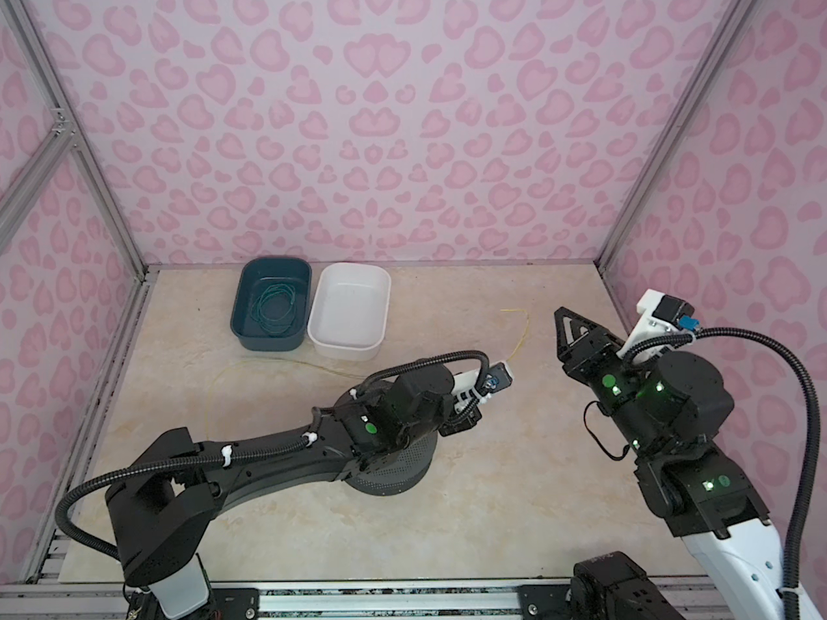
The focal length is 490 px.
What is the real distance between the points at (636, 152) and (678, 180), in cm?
10.2
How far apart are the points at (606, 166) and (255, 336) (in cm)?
86.1
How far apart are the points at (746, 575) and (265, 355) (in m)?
0.82
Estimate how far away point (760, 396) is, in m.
0.82
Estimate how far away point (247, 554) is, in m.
0.81
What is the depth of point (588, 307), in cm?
115.0
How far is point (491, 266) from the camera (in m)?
1.25
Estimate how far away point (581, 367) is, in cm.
58.3
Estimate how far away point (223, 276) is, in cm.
121.5
